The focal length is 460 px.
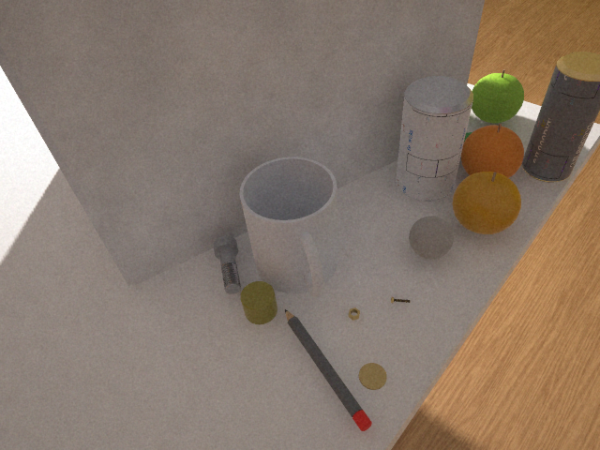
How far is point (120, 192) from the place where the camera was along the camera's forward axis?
0.398 meters

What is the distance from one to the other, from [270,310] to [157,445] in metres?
0.140

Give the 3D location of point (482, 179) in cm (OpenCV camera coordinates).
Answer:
(17.9, -4.5, 45.6)

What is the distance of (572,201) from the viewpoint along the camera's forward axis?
158.9 centimetres

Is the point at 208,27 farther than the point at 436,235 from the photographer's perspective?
No

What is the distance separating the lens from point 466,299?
43.2cm

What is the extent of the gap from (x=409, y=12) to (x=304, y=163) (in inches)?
6.98

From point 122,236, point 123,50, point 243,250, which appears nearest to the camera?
point 123,50

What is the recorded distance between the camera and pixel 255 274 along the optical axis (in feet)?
1.545

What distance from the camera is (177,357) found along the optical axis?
0.413 m

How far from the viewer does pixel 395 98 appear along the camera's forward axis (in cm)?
50.7

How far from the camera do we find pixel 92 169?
0.371 meters

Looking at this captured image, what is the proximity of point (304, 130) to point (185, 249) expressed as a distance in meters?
0.173

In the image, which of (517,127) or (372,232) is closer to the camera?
(372,232)

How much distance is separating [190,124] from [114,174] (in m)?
0.076

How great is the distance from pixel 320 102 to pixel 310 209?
107 millimetres

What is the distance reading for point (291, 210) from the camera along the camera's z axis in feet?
1.585

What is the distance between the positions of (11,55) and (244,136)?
19.1 centimetres

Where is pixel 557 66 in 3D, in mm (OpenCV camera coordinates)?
(253, -156, 455)

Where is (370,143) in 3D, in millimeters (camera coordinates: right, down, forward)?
(81, -93, 531)

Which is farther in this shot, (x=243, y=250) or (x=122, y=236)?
(x=243, y=250)

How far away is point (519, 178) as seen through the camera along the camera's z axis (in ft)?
1.764

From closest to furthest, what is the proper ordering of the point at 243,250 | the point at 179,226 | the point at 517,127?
the point at 179,226 < the point at 243,250 < the point at 517,127
